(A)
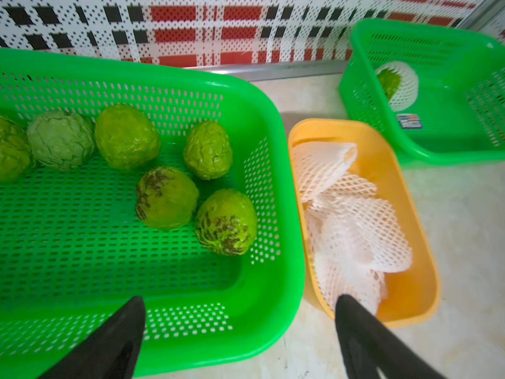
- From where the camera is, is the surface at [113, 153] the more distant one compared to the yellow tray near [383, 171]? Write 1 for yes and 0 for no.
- 0
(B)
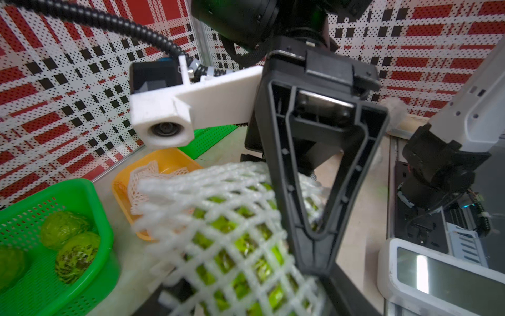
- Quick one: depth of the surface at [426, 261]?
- 24.6 cm
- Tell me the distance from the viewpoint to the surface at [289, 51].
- 8.8 cm
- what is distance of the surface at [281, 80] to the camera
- 7.9 cm
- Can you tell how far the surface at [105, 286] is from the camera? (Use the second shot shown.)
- 28.4 cm
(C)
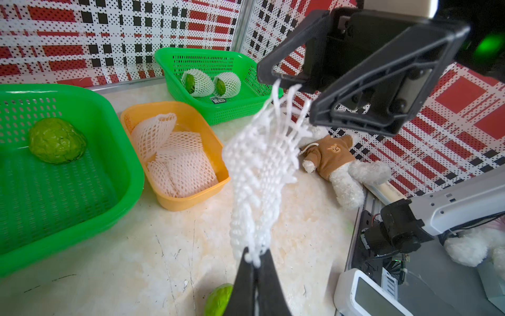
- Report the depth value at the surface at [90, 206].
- 29.2 cm
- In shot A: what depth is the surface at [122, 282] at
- 23.1 cm
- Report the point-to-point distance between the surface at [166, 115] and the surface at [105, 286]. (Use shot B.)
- 34.3 cm
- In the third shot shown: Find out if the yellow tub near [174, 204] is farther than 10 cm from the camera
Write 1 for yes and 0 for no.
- 1
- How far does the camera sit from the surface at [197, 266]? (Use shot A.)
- 25.7 cm
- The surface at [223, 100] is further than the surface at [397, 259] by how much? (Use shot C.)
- 16.1 cm
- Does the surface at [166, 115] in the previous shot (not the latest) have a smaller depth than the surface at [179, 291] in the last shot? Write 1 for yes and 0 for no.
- 1
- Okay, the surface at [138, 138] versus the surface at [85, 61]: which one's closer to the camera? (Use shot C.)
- The surface at [138, 138]
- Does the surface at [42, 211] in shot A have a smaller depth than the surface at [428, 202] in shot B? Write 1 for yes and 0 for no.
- 1
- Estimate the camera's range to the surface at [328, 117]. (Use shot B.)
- 8.8 cm
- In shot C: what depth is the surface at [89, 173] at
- 32.0 cm
